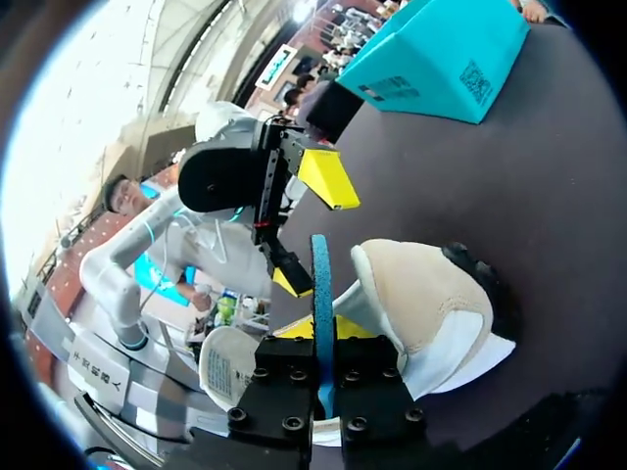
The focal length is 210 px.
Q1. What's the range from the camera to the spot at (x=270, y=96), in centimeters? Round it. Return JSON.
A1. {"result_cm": 535}

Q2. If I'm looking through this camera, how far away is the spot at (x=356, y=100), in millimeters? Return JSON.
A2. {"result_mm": 1385}

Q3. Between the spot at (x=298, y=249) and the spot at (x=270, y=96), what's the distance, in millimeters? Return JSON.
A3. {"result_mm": 6941}

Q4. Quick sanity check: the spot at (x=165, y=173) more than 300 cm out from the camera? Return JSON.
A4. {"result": true}

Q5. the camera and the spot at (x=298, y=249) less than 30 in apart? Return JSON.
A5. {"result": true}

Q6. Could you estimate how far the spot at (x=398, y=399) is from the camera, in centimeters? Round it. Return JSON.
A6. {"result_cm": 5}

